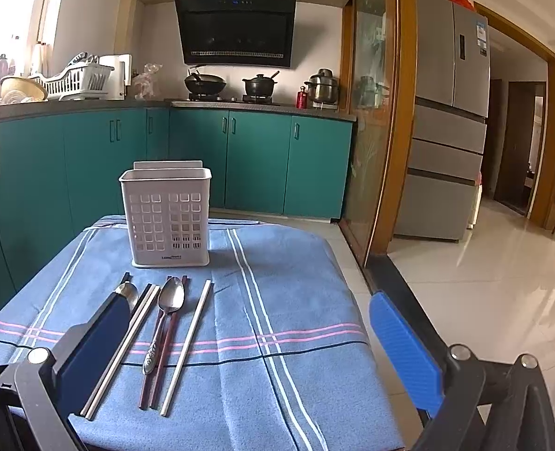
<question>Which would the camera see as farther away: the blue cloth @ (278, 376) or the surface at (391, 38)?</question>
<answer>The more distant is the surface at (391, 38).</answer>
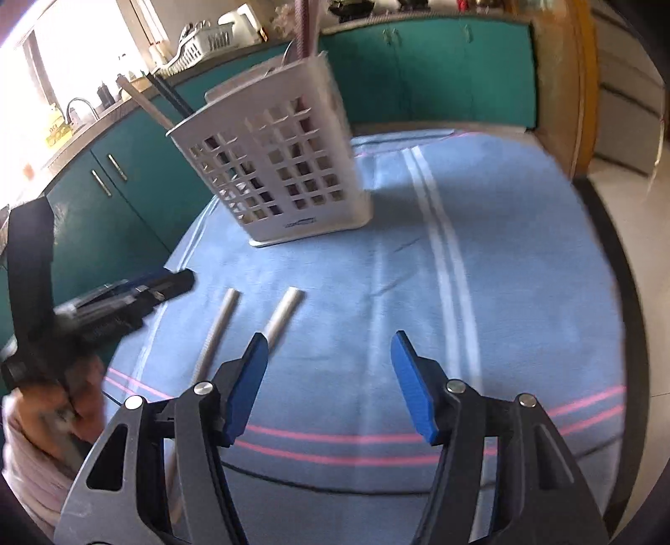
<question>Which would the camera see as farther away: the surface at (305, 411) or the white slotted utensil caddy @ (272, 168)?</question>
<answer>The more distant is the white slotted utensil caddy @ (272, 168).</answer>
